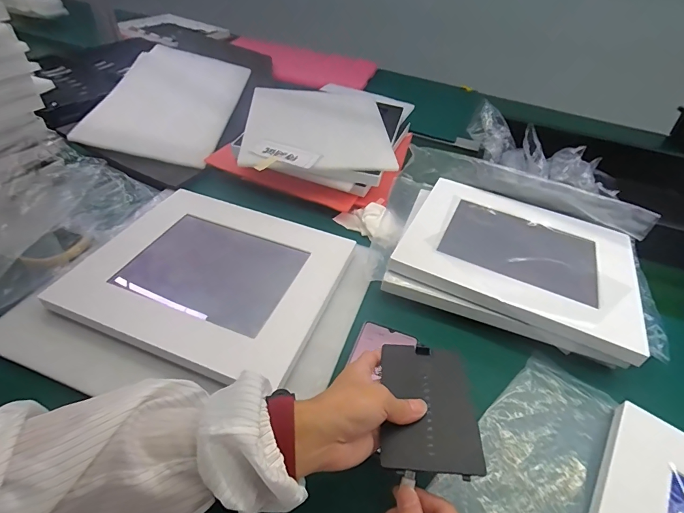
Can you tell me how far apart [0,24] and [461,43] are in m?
2.090

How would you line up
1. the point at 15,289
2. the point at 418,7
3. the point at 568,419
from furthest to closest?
the point at 418,7, the point at 15,289, the point at 568,419

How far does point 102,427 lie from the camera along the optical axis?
24.7 centimetres

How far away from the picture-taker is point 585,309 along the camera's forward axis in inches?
17.87

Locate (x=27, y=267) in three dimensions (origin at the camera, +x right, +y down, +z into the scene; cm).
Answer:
(-40.6, 1.5, 48.6)

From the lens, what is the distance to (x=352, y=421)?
284mm

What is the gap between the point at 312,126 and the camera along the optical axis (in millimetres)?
662

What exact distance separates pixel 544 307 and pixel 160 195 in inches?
23.06

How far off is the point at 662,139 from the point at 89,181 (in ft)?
4.431

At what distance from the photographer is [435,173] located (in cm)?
66.3

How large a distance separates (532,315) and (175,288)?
440mm

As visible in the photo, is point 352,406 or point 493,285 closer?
point 352,406

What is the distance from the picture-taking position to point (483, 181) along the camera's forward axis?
2.092 ft

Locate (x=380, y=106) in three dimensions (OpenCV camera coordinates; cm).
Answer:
(7.8, -30.9, 77.4)

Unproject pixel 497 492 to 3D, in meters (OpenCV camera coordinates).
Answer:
(0.145, 0.219, 0.351)

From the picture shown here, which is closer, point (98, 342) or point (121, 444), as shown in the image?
point (121, 444)

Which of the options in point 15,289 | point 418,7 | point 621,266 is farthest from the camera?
point 418,7

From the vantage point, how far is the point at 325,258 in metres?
0.515

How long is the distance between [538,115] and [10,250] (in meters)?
1.224

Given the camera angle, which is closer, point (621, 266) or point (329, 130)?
point (621, 266)

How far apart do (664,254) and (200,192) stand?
2.814 ft

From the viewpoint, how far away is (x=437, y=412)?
0.338m

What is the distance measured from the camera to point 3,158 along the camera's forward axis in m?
0.562
